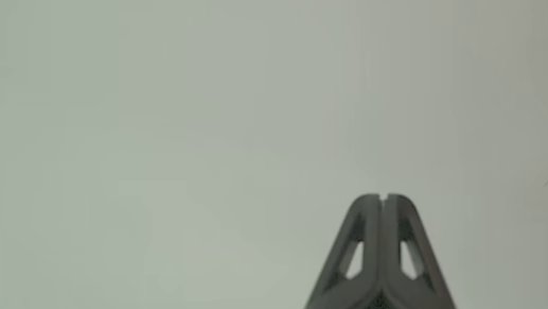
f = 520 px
By how much does the camera's distance to the spot at pixel (x=80, y=233) exceed its distance to the spot at pixel (x=336, y=65)?
[1] 16 cm
[2] 54 cm
[3] 29 cm
=> [1]
Find the distance between the spot at pixel (x=336, y=65) and the spot at pixel (x=69, y=116).
[1] 17 cm
[2] 138 cm
[3] 34 cm
[4] 69 cm
=> [3]
Is the spot at pixel (x=172, y=216) less than 40 cm out from the lens?
[1] Yes
[2] No
=> [2]
does the spot at pixel (x=464, y=188) sit further than 30 cm away from the lens
[1] Yes
[2] No
=> [1]
How far back from the lens is the spot at pixel (x=69, y=116)?
[1] 47 cm
[2] 71 cm
=> [2]
distance camera the spot at pixel (x=164, y=152)
[1] 16 cm
[2] 34 cm
[3] 8 cm
[4] 72 cm
=> [4]
